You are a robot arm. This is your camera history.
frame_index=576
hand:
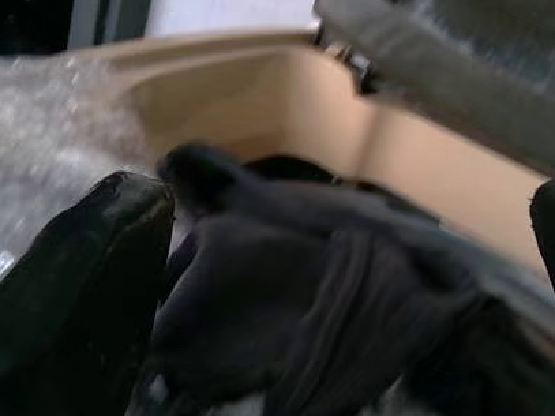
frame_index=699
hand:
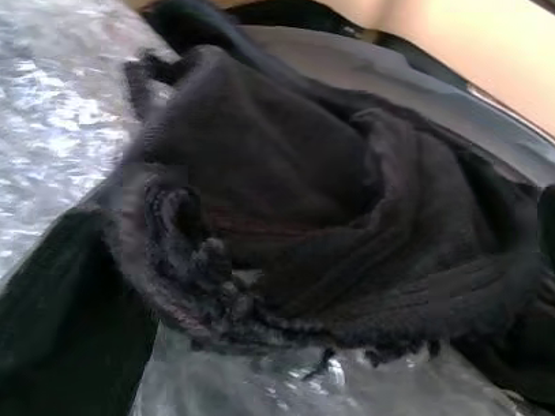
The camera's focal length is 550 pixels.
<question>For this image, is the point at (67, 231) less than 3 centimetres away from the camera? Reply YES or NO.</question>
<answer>NO.</answer>
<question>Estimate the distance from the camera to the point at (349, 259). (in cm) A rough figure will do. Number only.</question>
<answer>10</answer>
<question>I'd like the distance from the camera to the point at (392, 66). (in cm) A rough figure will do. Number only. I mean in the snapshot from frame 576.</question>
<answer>43</answer>
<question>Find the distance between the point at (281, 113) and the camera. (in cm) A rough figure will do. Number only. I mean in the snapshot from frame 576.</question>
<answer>46</answer>
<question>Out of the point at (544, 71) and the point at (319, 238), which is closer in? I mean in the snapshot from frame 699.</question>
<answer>point at (319, 238)</answer>
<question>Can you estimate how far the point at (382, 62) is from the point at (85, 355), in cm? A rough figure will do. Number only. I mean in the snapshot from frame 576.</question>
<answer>40</answer>
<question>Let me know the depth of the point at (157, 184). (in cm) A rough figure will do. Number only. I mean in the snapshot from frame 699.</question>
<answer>8</answer>
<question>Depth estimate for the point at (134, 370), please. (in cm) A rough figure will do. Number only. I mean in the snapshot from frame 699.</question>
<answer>8</answer>
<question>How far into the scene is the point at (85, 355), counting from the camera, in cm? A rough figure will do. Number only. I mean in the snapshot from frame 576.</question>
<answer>7</answer>
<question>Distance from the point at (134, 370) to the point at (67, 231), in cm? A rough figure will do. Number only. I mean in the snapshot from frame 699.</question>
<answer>2</answer>
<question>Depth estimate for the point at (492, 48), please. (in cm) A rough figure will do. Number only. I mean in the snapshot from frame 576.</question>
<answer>40</answer>
